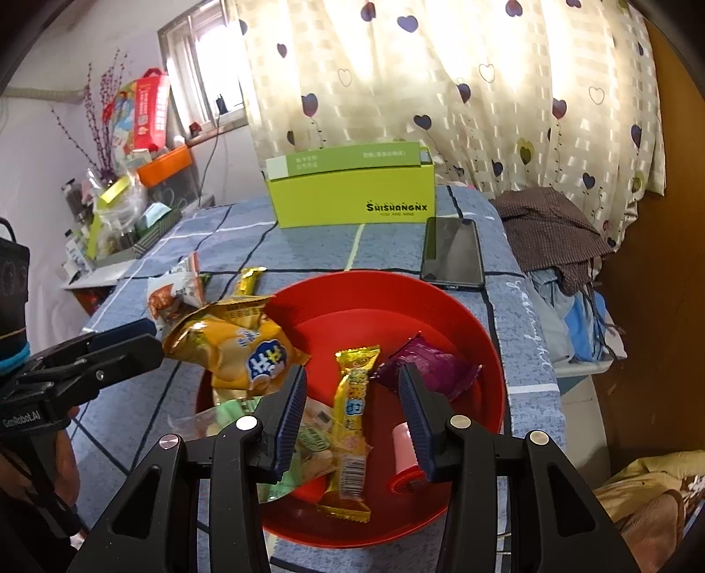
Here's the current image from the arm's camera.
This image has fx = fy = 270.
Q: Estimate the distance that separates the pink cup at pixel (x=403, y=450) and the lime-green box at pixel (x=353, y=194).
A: 14.2 in
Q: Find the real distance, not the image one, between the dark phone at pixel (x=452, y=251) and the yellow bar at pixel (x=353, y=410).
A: 9.5 in
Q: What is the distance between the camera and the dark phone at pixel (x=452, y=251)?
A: 12.8 in
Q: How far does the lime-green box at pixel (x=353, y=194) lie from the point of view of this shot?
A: 15.6 in
